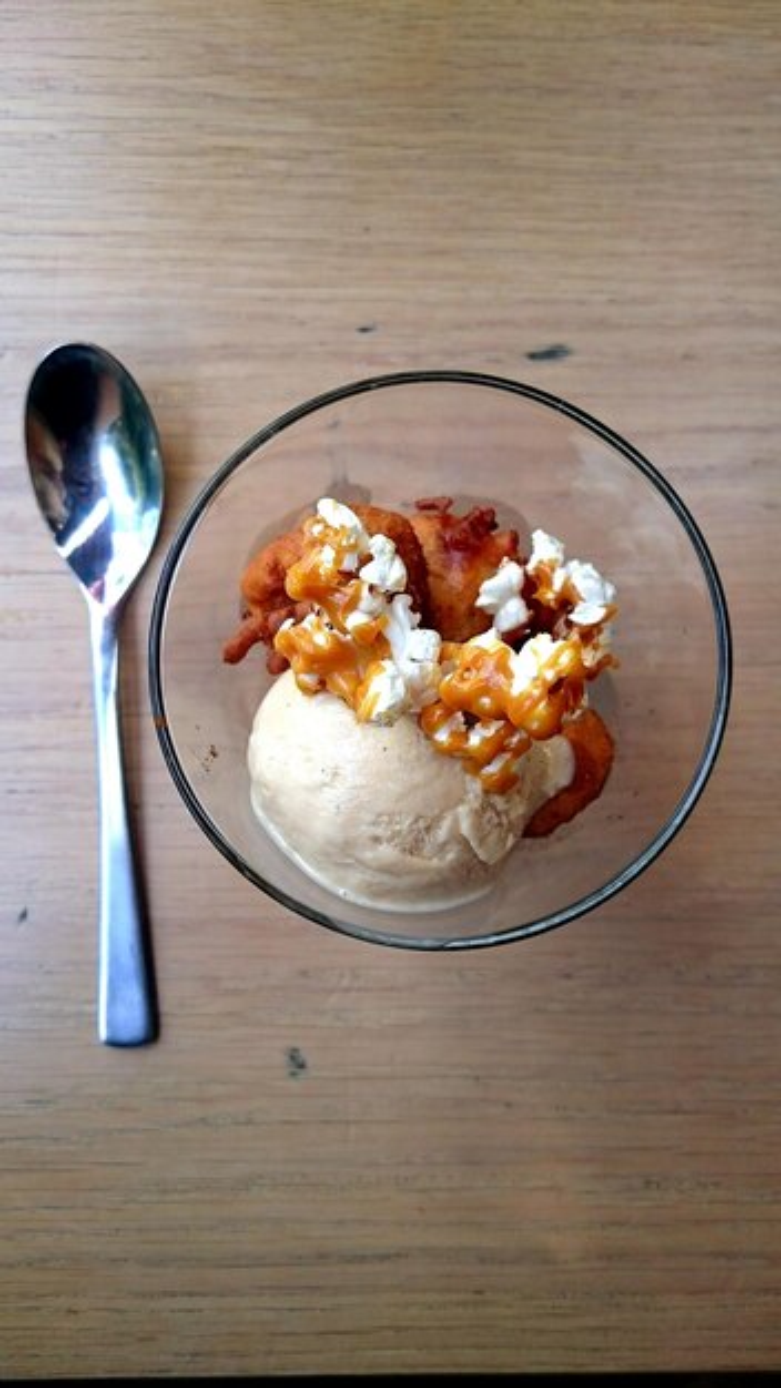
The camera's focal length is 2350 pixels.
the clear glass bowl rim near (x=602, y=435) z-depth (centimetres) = 53.4
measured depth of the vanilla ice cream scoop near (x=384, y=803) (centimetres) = 50.5
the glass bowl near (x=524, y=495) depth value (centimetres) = 55.4
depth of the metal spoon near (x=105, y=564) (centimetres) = 55.9
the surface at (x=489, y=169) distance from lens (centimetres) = 57.4
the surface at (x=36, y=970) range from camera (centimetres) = 55.9
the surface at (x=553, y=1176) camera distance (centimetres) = 56.1
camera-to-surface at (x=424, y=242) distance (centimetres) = 57.1
